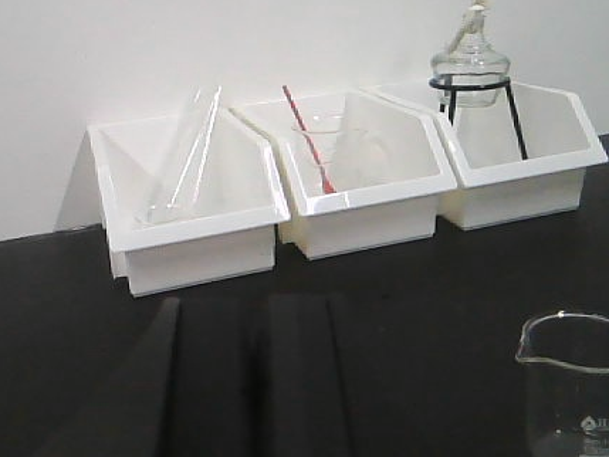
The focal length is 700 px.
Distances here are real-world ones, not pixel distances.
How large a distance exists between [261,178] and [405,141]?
16.2cm

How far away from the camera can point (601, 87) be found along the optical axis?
3.100ft

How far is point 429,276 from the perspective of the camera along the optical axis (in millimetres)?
606

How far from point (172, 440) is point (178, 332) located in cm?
2.2

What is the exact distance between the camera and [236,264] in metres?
0.617

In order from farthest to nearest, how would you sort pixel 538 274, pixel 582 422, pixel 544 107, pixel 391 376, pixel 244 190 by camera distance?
pixel 544 107
pixel 244 190
pixel 538 274
pixel 391 376
pixel 582 422

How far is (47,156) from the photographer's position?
734 millimetres

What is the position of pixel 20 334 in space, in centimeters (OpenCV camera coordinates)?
(-22.6, 8.4, 55.4)

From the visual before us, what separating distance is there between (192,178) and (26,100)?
192 millimetres

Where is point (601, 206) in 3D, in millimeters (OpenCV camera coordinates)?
(296, -24, 730)

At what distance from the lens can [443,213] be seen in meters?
0.713

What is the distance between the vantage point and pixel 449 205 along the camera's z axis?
69.9 centimetres

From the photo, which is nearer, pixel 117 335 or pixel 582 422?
pixel 582 422

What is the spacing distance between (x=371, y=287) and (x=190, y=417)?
0.509 m

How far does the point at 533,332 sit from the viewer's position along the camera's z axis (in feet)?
1.314

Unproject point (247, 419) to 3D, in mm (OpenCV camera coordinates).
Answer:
(-7, 24, 89)

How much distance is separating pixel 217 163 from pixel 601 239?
1.223 ft

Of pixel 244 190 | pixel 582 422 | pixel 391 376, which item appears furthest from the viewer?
pixel 244 190

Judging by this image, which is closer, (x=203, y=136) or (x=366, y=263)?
(x=366, y=263)

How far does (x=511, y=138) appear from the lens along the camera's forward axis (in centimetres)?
77.6

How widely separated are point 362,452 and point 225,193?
0.641 m

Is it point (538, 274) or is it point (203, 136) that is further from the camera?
point (203, 136)

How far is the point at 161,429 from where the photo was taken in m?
0.081
